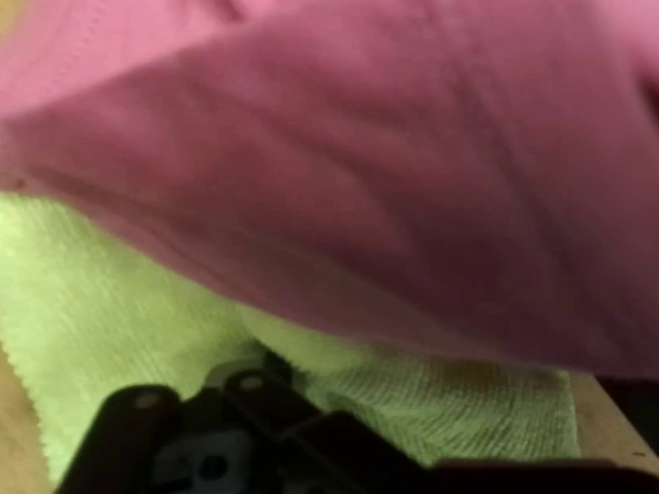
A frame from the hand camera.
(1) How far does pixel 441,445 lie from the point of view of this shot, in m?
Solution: Estimated at 0.136 m.
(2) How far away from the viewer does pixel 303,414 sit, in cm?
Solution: Roughly 10.5 cm from the viewpoint.
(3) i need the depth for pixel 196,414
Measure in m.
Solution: The depth is 0.113 m.
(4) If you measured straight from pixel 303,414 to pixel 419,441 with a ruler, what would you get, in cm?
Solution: Just about 4.4 cm.
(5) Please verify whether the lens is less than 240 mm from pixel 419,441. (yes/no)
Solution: yes
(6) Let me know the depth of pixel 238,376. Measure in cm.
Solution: Roughly 12.0 cm.
